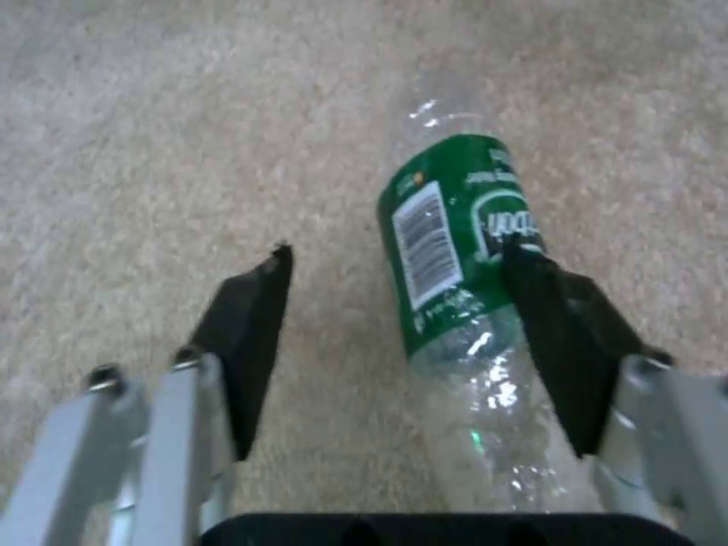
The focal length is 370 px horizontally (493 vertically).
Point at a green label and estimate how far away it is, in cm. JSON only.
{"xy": [451, 205], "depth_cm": 11.2}
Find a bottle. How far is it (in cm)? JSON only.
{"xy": [428, 249], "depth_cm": 11.3}
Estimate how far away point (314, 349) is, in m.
0.163
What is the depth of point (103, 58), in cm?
21.8
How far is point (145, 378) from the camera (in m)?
0.161
